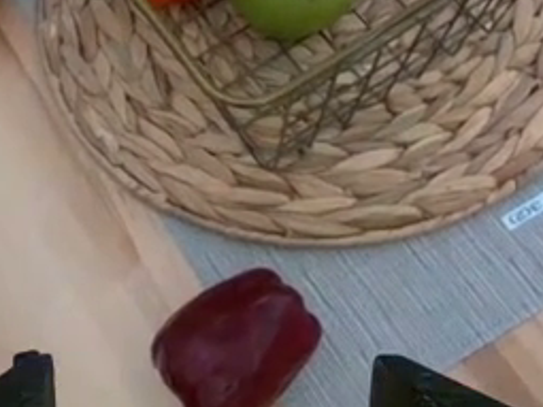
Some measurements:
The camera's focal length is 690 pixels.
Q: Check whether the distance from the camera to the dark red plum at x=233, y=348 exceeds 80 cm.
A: No
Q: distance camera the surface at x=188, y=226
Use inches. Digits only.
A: 16.2
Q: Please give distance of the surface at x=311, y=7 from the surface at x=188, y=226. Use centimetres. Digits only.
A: 14.3
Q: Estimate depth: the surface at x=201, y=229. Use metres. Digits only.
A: 0.412
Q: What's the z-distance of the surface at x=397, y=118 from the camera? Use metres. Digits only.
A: 0.426
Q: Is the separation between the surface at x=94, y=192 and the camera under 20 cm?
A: No
